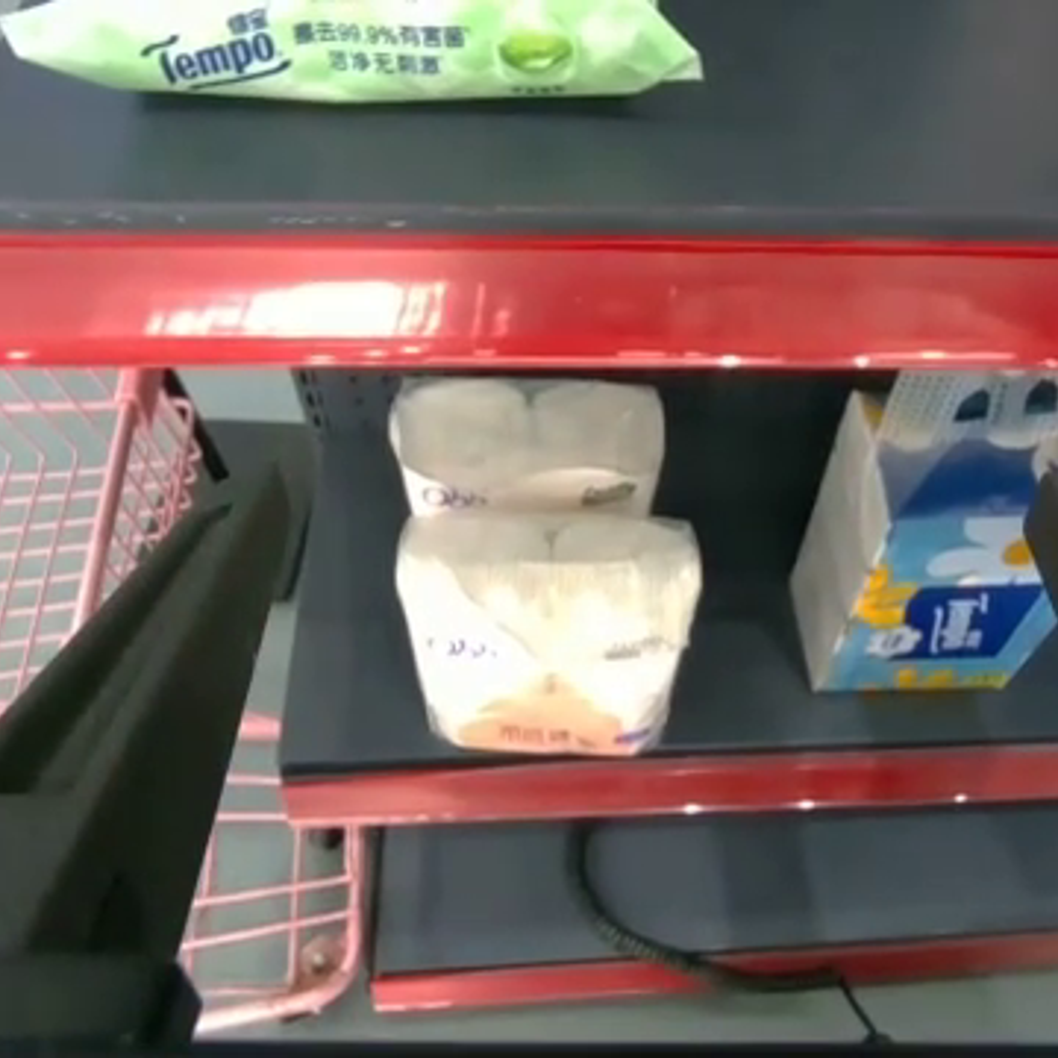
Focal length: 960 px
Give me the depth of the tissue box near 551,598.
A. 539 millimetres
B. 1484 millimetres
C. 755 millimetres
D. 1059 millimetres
A. 539 millimetres
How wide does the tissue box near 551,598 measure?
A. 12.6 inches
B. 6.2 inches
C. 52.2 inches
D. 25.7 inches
B. 6.2 inches
